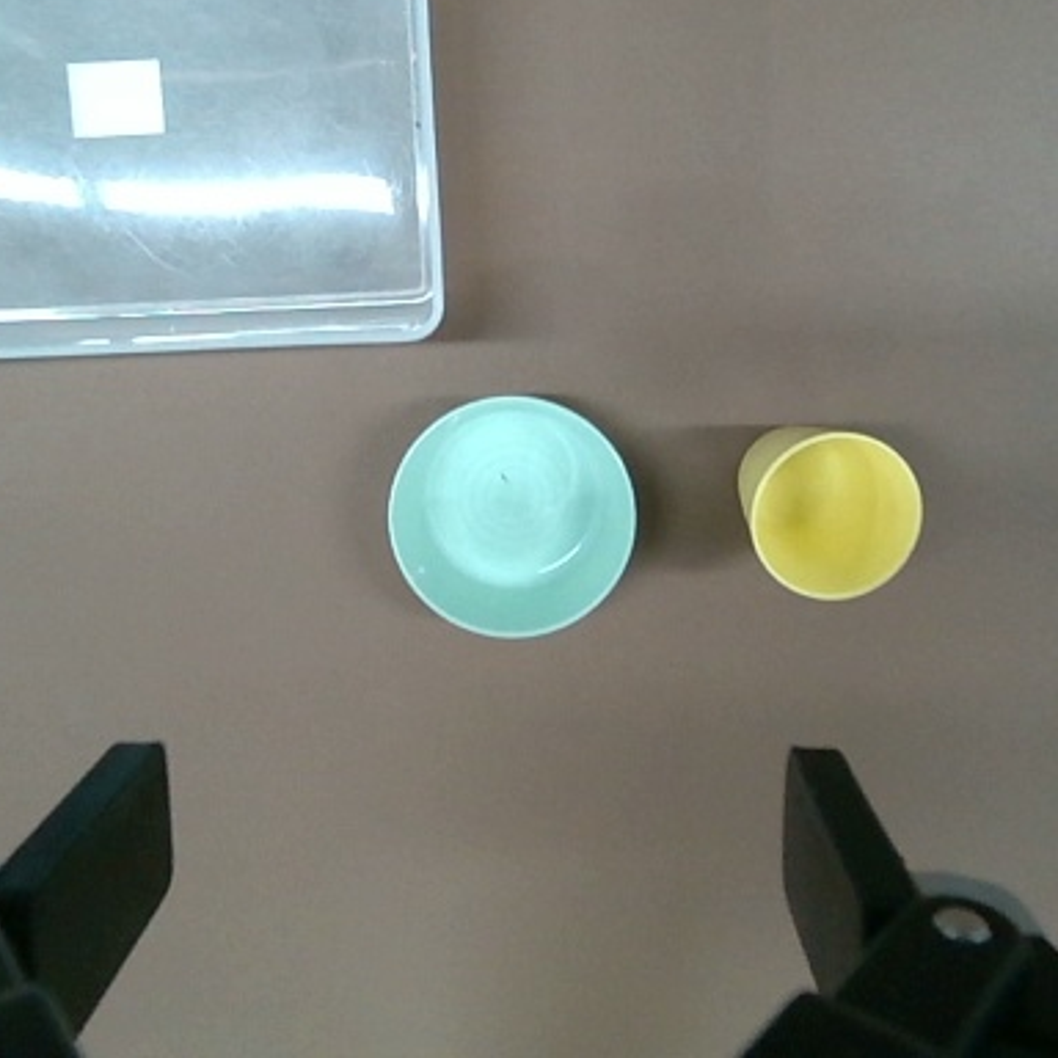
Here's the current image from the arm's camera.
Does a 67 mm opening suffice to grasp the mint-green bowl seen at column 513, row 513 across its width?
No.
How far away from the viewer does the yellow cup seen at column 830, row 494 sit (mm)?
540 mm.
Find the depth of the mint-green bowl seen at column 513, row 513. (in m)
0.560 m.
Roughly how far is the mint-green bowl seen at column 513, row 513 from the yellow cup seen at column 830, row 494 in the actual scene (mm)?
162 mm.
